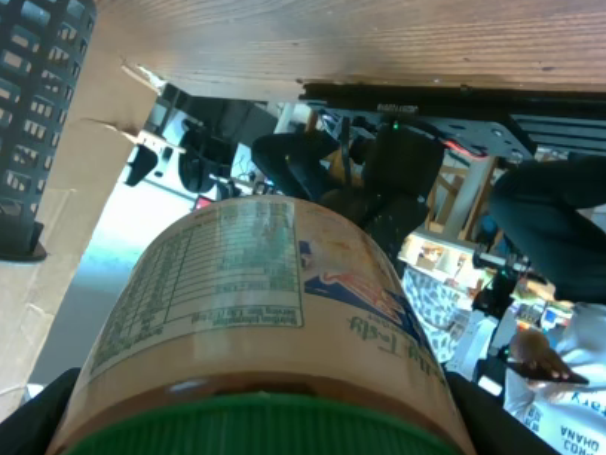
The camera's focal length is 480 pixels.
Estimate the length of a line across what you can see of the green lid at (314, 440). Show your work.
Actual size ~ 4.9 cm
Edges: (82, 440), (441, 440)
Size in the image = 441 - 82 = 359 px
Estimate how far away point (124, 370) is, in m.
0.072
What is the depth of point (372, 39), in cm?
37.0
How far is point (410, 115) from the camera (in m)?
0.421
